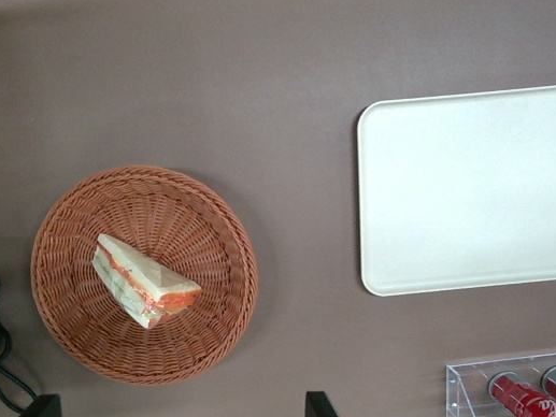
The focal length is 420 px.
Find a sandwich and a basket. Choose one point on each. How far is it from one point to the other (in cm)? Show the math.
Sandwich: at (144, 281), depth ≈ 48.4 cm
Basket: at (74, 317), depth ≈ 58.0 cm
Offset in the image plane ≈ 13.2 cm
Depth offset = 58.0 − 48.4 = 9.6 cm
Distance = √(offset in the image plane² + depth offset²) = √(13.2² + 9.6²) = 16.3 cm
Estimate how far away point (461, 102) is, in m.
0.55
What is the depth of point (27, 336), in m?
0.61
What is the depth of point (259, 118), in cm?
55.0
